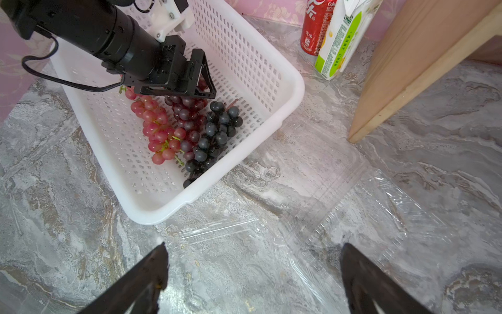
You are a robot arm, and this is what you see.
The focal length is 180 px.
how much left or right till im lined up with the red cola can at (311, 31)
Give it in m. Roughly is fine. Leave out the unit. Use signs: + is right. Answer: 0.10
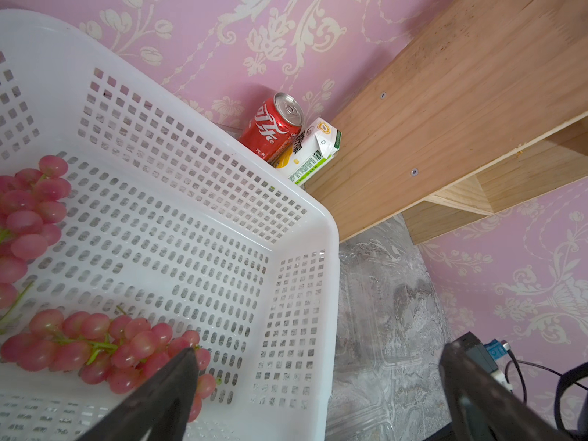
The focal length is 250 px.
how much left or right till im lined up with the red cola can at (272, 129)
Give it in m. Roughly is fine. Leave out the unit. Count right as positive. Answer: -0.07
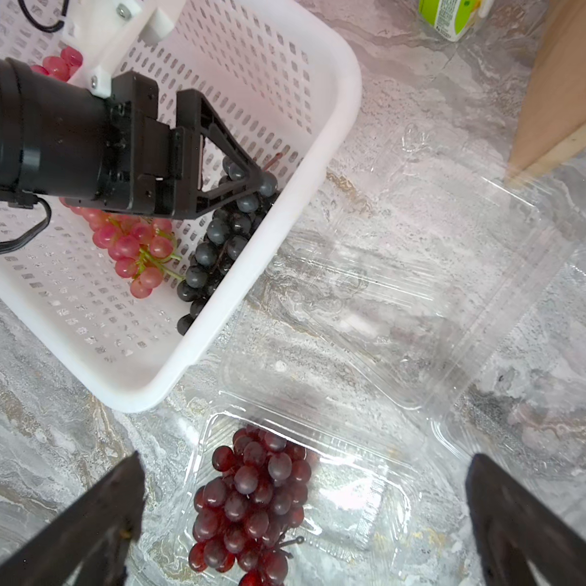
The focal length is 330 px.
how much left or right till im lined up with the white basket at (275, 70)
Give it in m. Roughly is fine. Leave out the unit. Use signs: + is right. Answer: -0.02
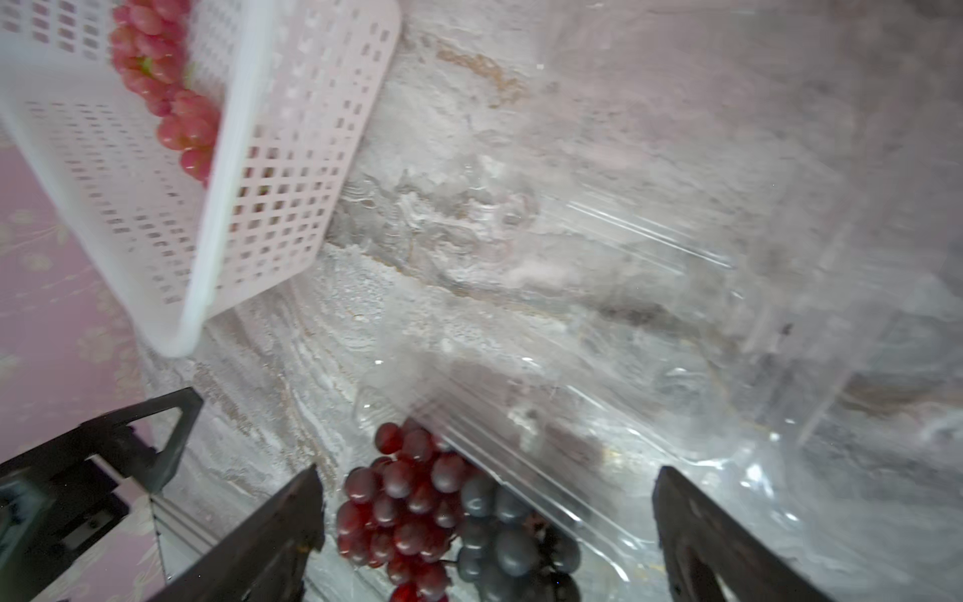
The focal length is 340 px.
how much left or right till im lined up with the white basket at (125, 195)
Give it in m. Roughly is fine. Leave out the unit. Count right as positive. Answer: -0.29
